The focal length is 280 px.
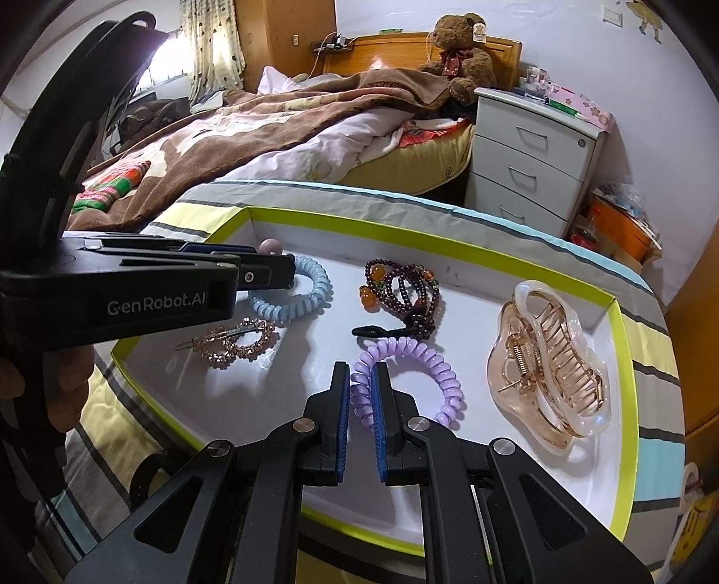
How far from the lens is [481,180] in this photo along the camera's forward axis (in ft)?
2.614

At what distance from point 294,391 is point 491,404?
0.099 m

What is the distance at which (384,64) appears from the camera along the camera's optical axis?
1164 millimetres

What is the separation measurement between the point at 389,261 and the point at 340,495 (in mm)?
138

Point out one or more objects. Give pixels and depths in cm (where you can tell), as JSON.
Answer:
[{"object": "purple spiral plastic hair tie", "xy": [407, 373]}, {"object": "tray", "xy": [623, 341]}, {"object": "bed", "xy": [270, 130], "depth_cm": 67.8}]

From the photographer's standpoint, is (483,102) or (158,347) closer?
(158,347)

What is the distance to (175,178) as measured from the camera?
0.456 metres

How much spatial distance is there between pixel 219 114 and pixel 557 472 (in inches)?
71.97

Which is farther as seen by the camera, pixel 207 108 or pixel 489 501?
pixel 207 108

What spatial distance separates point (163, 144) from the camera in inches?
29.10

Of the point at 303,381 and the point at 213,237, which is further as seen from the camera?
the point at 213,237

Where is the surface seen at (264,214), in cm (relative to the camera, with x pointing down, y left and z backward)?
(-6.5, 6.9, -19.2)

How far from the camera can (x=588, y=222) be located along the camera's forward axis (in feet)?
2.186

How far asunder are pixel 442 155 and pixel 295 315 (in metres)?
0.795

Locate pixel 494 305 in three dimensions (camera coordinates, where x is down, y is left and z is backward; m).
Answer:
(0.002, -0.086, -0.159)

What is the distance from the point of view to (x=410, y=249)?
167 mm

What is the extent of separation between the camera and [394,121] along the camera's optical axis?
0.669 metres

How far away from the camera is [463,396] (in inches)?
4.86
